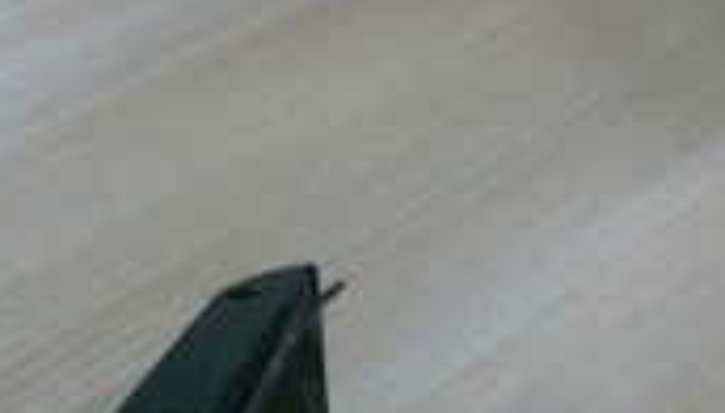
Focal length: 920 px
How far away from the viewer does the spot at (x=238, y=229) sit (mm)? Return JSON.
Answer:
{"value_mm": 158}
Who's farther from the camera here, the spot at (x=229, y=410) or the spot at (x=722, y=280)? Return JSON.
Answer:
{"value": "spot at (x=722, y=280)"}
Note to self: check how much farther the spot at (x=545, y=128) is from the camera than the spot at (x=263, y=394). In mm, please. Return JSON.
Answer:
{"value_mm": 90}
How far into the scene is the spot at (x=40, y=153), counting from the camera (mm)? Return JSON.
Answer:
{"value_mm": 170}
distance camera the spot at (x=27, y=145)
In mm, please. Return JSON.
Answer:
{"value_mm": 171}
